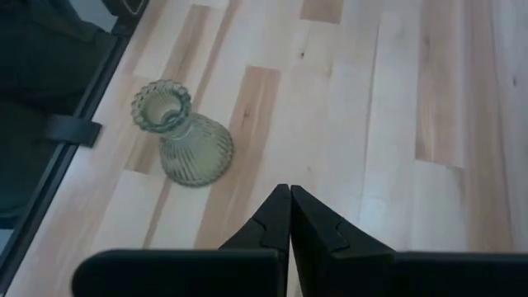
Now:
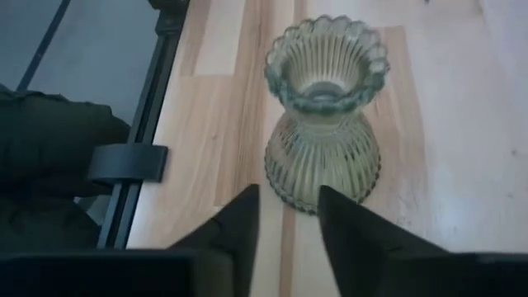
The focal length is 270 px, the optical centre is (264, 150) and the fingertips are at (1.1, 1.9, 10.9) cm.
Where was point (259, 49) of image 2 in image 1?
[182, 64]
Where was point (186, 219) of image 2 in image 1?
[104, 174]
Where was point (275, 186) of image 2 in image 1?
[162, 163]
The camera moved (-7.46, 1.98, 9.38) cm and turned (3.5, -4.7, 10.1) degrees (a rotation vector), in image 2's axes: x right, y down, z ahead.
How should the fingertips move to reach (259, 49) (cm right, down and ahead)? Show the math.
Match in image 1: (182, 64)
Lens distortion: small
Without the rotation = (182, 64) rotated by (-3.5, 4.7, -10.1) degrees = (195, 97)
Shift in x = 195 - 259 = -64 px
Pixels from centre = 195 - 264 = -69 px
Depth = (focal length * move right - pixels from centre * move ahead) / shift = (270 * (-7.46) - (-69) * 9.38) / (-64) = (-2014.2 - (-647.22)) / (-64) = -1366.98 / (-64) = 21.4 cm
Right of the camera = (x - centre x) * depth / focal length = (259 - 264) * 21.4 / 270 = -0.4 cm
Down from the camera = (y - centre y) * depth / focal length = (49 - 150) * 21.4 / 270 = -8.0 cm
Offset = (right, down, depth) - fingertips = (-0.4, -8.0, 21.4) - (1.1, 1.9, 10.9) = (-1.5, -9.9, 10.5) cm
Between the fingers? no
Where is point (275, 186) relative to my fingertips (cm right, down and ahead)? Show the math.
Match in image 1: (162, 163)
Lens distortion: small
Without the rotation = (162, 163) rotated by (-3.5, 4.7, -10.1) degrees = (191, 194)
Shift in x = 191 - 275 = -84 px
Pixels from centre = 191 - 264 = -73 px
Depth = (focal length * move right - pixels from centre * move ahead) / shift = (270 * (-7.46) - (-73) * 9.38) / (-84) = (-2014.2 - (-684.74)) / (-84) = -1329.46 / (-84) = 15.8 cm
Right of the camera = (x - centre x) * depth / focal length = (275 - 264) * 15.8 / 270 = 0.6 cm
Down from the camera = (y - centre y) * depth / focal length = (186 - 150) * 15.8 / 270 = 2.1 cm
Offset = (right, down, depth) - fingertips = (0.6, 2.1, 15.8) - (1.1, 1.9, 10.9) = (-0.5, 0.2, 4.9) cm
Between the fingers? no
